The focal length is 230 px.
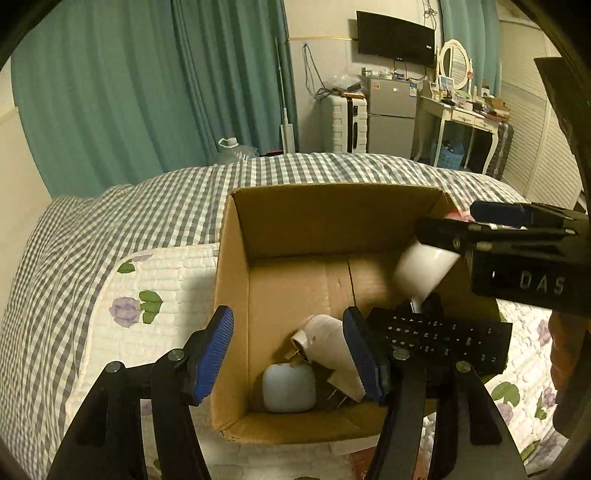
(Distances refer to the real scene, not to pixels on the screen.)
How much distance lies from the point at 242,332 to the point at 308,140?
2.084 metres

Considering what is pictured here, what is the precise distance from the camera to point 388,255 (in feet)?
0.885

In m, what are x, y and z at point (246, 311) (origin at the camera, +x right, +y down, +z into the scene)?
(-0.041, 0.059, 0.223)

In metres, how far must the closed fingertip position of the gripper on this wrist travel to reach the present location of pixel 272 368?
0.091

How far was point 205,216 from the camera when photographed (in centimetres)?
33.4

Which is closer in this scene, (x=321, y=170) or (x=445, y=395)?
(x=445, y=395)

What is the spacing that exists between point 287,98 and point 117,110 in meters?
1.414

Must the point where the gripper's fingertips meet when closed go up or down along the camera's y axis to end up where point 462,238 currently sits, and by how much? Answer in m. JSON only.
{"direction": "up", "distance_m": 0.042}

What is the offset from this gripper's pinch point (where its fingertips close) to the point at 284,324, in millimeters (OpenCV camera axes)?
(-2, 39, 98)

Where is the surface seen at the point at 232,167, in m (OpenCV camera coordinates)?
(-0.109, -0.171, 0.427)

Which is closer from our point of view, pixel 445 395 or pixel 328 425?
pixel 445 395

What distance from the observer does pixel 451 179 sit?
0.372 meters

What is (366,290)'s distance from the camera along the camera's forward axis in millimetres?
246

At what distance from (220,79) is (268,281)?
81.53 inches

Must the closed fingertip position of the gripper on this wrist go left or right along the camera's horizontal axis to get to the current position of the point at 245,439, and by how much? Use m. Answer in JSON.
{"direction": "left", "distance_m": 0.021}

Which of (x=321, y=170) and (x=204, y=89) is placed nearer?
(x=321, y=170)

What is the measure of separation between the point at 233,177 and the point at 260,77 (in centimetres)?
179.8

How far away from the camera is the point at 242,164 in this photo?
425mm

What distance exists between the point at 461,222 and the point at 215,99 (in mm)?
2194

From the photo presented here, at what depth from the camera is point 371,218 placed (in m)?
0.224

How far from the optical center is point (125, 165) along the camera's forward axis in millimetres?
926

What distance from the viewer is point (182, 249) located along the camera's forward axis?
0.938 ft

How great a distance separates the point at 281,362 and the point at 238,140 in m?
2.158

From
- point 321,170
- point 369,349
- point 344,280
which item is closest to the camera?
point 369,349

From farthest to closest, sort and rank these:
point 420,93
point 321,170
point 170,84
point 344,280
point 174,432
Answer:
point 420,93, point 170,84, point 321,170, point 344,280, point 174,432

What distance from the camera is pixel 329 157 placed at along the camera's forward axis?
414mm

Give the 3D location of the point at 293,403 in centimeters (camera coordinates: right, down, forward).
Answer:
(0.6, 13.1, 16.6)
